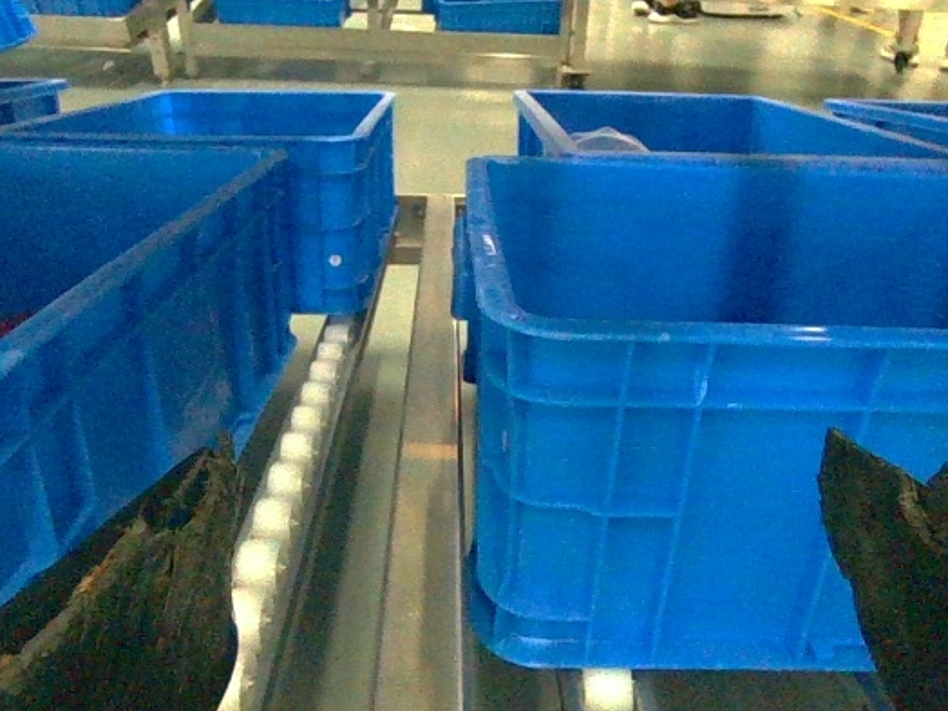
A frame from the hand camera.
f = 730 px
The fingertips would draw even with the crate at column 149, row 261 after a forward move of 22.3 centimeters.
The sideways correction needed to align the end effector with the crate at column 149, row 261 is 15.4 centimeters left.
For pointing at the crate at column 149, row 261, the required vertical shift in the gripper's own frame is down.
